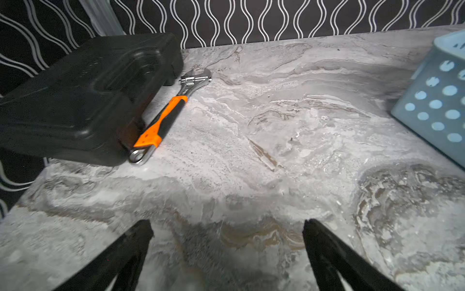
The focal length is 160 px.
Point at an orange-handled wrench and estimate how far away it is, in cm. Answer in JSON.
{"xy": [155, 132], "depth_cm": 21.3}
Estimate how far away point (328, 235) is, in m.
0.083
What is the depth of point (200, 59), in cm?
36.4
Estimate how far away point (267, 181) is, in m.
0.173
